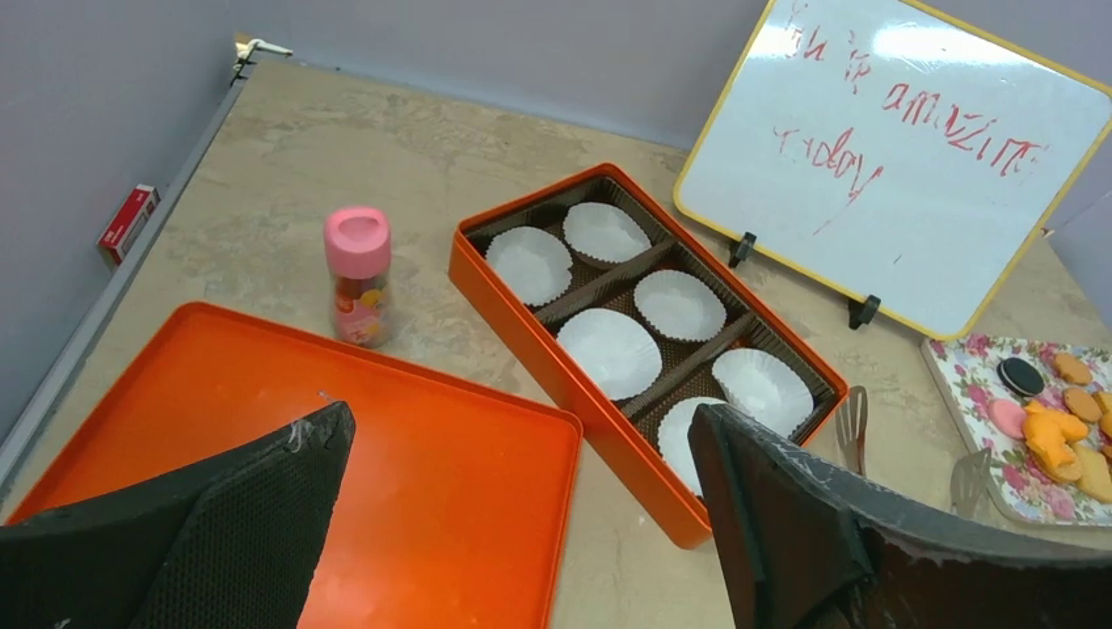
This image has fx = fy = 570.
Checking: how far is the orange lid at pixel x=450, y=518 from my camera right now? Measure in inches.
15.4 inches.

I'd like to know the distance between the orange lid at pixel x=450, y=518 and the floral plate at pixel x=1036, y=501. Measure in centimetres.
55.2 centimetres.

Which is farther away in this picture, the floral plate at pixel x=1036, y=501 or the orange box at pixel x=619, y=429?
The floral plate.

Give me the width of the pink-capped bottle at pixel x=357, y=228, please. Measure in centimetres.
3.5 centimetres.

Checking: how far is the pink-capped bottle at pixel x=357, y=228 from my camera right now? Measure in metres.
0.361 metres.

